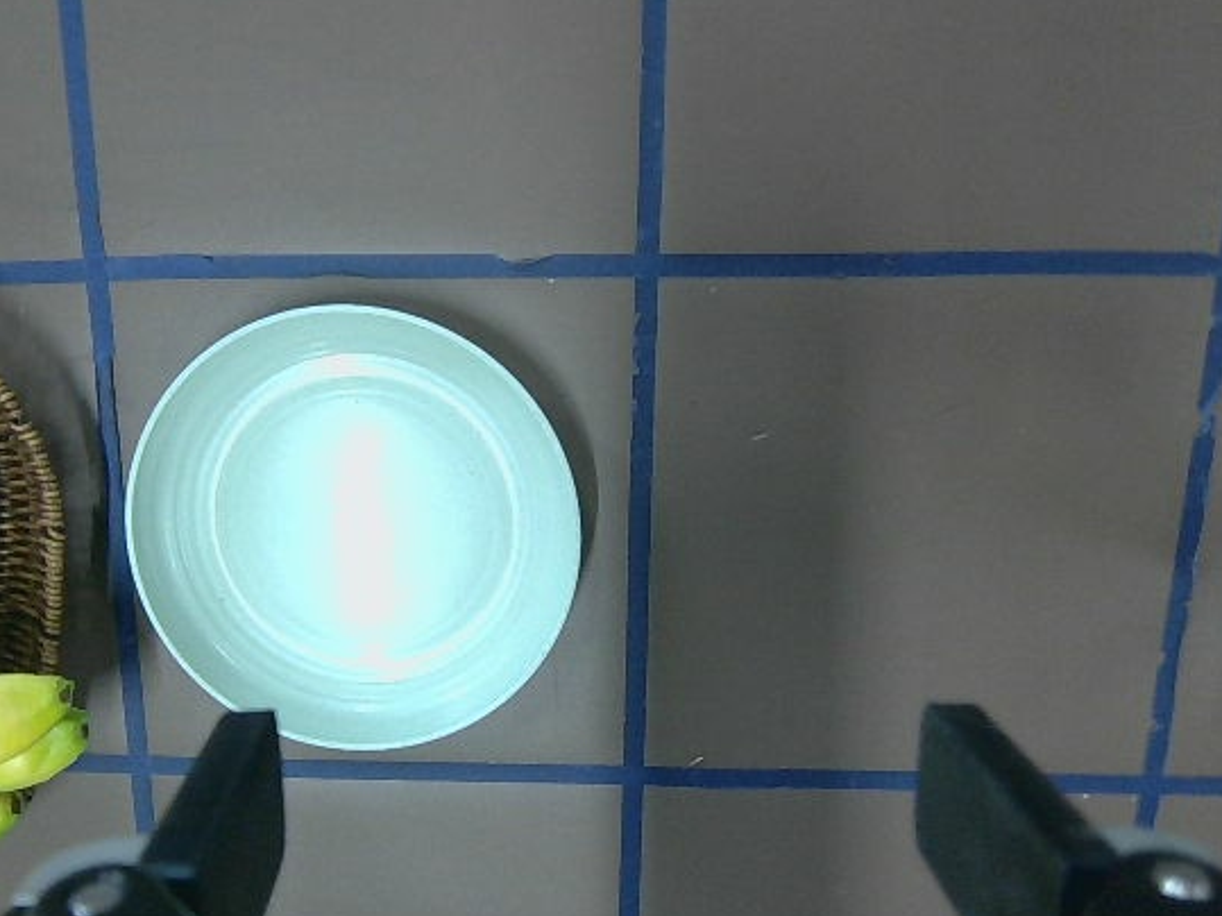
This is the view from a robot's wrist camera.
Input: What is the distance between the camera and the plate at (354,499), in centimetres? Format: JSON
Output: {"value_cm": 47.0}
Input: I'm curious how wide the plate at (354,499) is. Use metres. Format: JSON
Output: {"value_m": 0.195}
